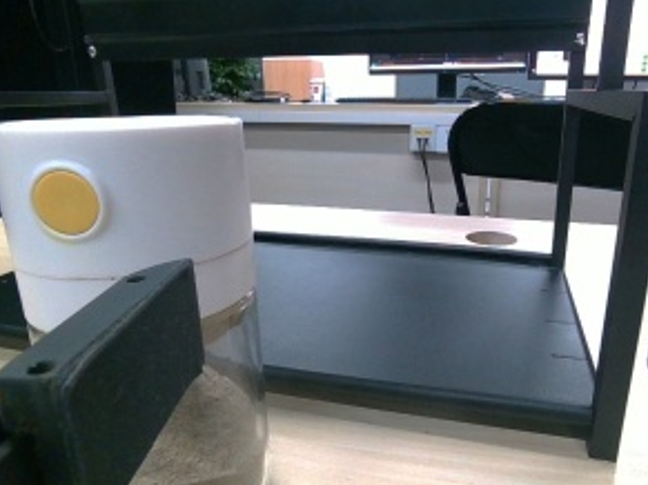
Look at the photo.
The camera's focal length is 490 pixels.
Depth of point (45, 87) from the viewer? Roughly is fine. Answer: roughly 1531 mm
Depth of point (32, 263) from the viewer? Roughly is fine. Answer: roughly 116 mm
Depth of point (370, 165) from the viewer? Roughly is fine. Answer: roughly 1670 mm
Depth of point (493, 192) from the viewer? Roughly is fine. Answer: roughly 1526 mm
